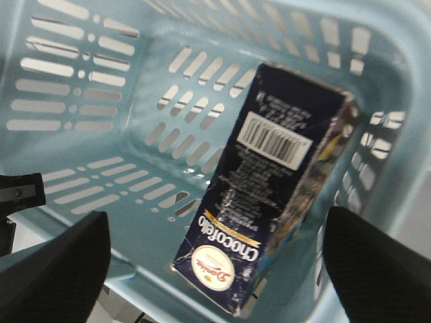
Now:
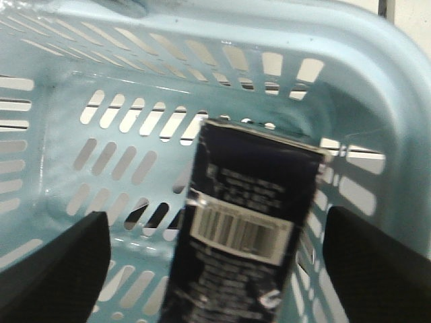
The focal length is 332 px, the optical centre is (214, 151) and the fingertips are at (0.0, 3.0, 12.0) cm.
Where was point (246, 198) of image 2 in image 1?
[281, 118]
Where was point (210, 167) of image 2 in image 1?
[260, 93]
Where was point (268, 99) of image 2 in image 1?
[332, 72]
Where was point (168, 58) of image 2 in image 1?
[248, 22]
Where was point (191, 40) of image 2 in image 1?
[267, 3]
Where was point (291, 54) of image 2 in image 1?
[343, 21]
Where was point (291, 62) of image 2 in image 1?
[345, 30]
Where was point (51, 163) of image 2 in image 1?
[140, 101]
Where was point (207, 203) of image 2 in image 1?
[252, 118]
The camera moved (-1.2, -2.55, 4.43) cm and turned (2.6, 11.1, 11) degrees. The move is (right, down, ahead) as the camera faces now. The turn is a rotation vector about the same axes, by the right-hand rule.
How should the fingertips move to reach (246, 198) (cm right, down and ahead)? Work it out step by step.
Same point in image 1: (281, 118)
Lens distortion: small
Without the rotation = (281, 118) rotated by (-2.6, -11.1, -11) degrees = (210, 128)
Shift in y = 128 - 198 = -70 px
Pixels from centre = 128 - 151 = -23 px
Depth = (focal length * move down - pixels from centre * move ahead) / shift = (332 * (-2.55) - (-23) * 4.43) / (-70) = (-846.6 - (-101.89)) / (-70) = -744.71 / (-70) = 10.6 cm
Right of the camera = (x - centre x) * depth / focal length = (246 - 214) * 10.6 / 332 = 1.0 cm
Down from the camera = (y - centre y) * depth / focal length = (198 - 151) * 10.6 / 332 = 1.5 cm
From the fingertips = (right, down, depth) - fingertips = (1.0, 1.5, 10.6) - (0.0, 3.0, 12.0) = (1.0, -1.5, -1.4) cm
Between the fingers? no
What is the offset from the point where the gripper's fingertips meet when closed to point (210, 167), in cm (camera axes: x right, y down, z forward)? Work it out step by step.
Same point in image 1: (260, 93)
Lens distortion: small
Without the rotation = (260, 93) rotated by (-2.6, -11.1, -11) degrees = (185, 107)
Shift in y = 107 - 167 = -60 px
Pixels from centre = 107 - 151 = -44 px
Depth = (focal length * move down - pixels from centre * move ahead) / shift = (332 * (-2.55) - (-44) * 4.43) / (-60) = (-846.6 - (-194.92)) / (-60) = -651.68 / (-60) = 10.9 cm
Right of the camera = (x - centre x) * depth / focal length = (210 - 214) * 10.9 / 332 = -0.1 cm
Down from the camera = (y - centre y) * depth / focal length = (167 - 151) * 10.9 / 332 = 0.5 cm
From the fingertips = (right, down, depth) - fingertips = (-0.1, 0.5, 10.9) - (0.0, 3.0, 12.0) = (-0.1, -2.5, -1.1) cm
Between the fingers? no
